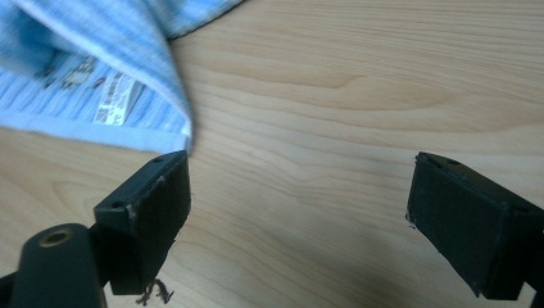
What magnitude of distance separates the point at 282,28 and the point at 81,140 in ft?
0.528

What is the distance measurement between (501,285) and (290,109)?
0.407 ft

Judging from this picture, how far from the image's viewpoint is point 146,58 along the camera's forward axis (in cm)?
17.2

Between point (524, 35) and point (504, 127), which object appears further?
point (524, 35)

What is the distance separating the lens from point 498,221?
61 millimetres

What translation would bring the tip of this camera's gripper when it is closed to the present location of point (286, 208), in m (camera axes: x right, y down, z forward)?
(-0.001, 0.021, 0.026)

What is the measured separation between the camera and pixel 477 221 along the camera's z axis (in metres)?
0.067

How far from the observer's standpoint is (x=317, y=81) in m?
0.172

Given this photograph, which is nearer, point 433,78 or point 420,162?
point 420,162

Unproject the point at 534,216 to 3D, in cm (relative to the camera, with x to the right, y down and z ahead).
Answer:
(5.6, 1.3, 5.9)

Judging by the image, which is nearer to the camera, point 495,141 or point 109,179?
point 495,141

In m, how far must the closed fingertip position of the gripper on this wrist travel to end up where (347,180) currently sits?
0.040

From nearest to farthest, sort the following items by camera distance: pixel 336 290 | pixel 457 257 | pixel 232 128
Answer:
pixel 457 257 < pixel 336 290 < pixel 232 128

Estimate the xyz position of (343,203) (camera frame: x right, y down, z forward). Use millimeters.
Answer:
(34, 24, 134)

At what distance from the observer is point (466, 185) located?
71 millimetres

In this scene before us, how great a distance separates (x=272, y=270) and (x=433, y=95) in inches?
4.91

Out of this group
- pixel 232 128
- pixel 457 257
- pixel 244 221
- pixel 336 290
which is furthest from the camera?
pixel 232 128

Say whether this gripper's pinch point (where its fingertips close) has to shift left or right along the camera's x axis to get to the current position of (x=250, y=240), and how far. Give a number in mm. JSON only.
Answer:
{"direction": "left", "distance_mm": 19}

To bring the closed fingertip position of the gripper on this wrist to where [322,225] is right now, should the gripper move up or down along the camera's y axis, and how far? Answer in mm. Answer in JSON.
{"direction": "down", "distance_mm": 27}

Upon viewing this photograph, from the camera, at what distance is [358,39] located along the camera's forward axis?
18.2 cm

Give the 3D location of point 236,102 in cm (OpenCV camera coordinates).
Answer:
(-2.2, -3.3, 17.7)

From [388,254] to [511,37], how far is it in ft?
0.481

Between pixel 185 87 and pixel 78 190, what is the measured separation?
9.3 cm

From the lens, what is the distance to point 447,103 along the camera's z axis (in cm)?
14.8

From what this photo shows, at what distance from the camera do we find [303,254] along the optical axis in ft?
0.415

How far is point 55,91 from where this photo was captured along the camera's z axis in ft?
0.719

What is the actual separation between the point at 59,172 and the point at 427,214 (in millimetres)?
208
